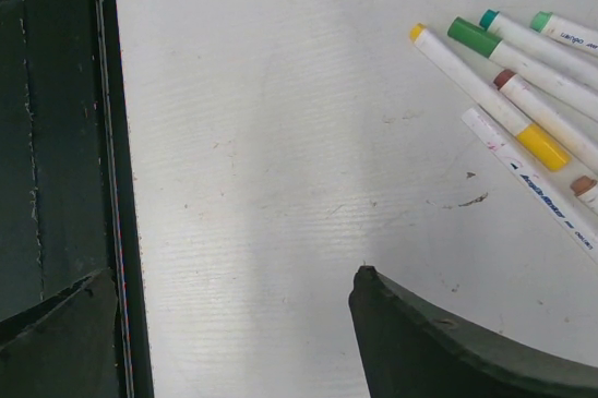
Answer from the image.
Which side of the plain white marker seen at column 519, row 163 is its near side to the gripper, right or left, as the camera sees it? Left.
Were the yellow marker seen at column 510, row 117 moved across to the gripper's other side, would it appear left of the gripper in the image? Yes.
